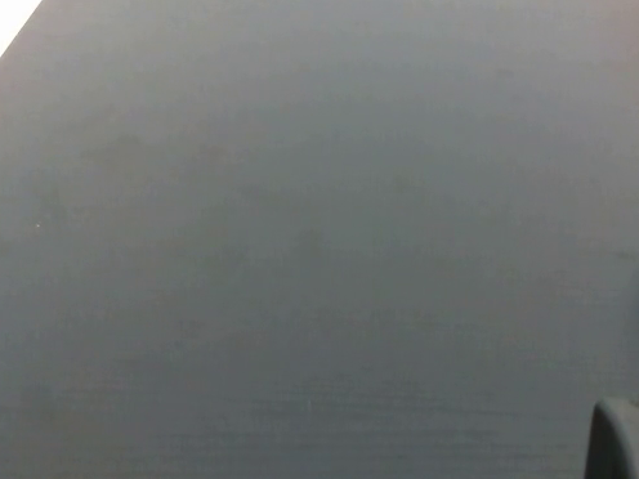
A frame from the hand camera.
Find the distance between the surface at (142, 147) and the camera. Somewhere near 14.4 in.
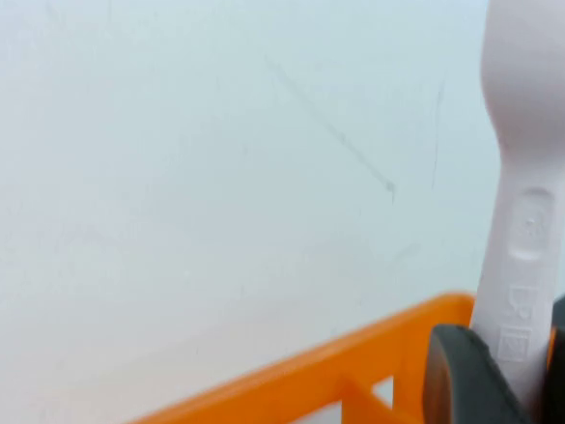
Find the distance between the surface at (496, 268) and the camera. Somewhere near 4.4 in.
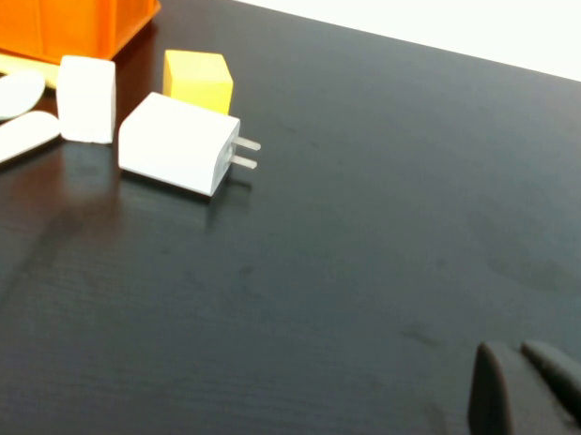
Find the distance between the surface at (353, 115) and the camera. Somewhere near 18.2 in.
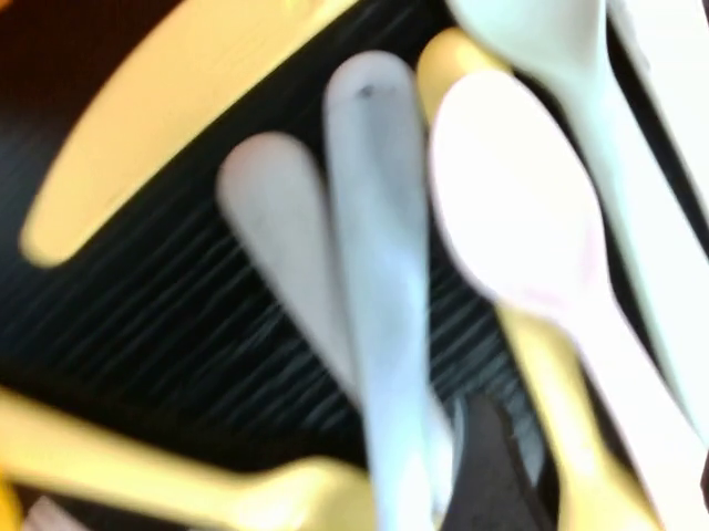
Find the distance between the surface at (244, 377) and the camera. Somewhere near 6.3 in.
